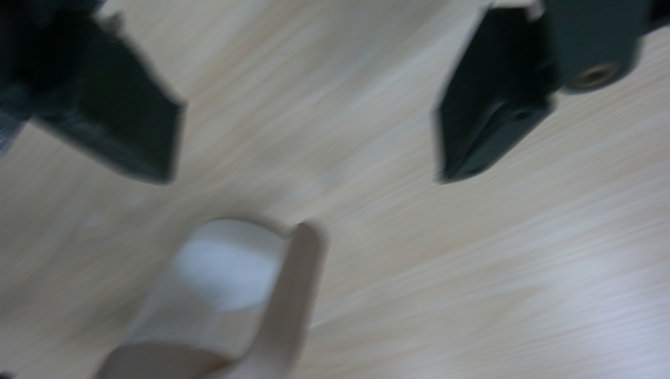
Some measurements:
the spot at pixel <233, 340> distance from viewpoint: 13.7 cm.
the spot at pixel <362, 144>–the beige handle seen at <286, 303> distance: 7.5 cm.
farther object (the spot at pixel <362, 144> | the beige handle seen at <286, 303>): The spot at pixel <362, 144>.
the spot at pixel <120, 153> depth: 7.6 cm.
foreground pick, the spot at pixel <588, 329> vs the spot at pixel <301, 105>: The spot at pixel <301, 105>.
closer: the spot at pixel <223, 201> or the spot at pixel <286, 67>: The spot at pixel <286, 67>.
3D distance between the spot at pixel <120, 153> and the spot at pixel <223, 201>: 11.2 cm.
